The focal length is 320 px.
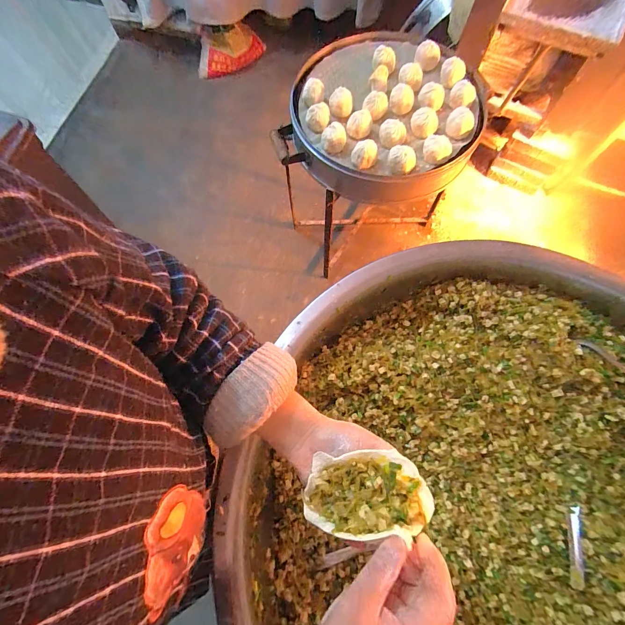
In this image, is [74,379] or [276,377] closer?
[74,379]

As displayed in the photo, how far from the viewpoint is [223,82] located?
172.7cm

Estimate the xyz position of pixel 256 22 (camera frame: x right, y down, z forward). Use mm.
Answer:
(-306, -1576, 1744)

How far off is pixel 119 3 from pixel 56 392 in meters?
2.515

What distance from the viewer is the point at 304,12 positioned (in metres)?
1.680

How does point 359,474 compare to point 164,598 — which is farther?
point 359,474

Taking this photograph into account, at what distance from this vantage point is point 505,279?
0.529 m

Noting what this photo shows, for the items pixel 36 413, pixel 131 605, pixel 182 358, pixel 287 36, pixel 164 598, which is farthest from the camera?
pixel 287 36

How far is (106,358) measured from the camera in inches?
6.60

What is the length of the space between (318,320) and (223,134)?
134.4cm

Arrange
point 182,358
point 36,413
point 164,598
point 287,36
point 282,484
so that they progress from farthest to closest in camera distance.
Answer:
point 287,36 → point 282,484 → point 182,358 → point 164,598 → point 36,413

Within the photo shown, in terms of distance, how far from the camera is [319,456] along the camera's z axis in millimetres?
304

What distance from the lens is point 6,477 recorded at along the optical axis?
0.125m

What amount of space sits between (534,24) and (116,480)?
1.378 metres

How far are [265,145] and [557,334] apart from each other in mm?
1362

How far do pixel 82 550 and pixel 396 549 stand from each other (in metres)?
0.218

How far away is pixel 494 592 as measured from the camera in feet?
1.496

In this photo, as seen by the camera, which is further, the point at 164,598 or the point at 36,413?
the point at 164,598

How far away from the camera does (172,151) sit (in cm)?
144.5

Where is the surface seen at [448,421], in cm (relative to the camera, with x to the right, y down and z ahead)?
(21.1, 16.9, 49.9)

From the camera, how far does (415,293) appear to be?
21.62 inches

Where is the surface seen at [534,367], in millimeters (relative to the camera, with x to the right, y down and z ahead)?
(335, 83, 486)

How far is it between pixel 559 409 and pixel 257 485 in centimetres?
45.9
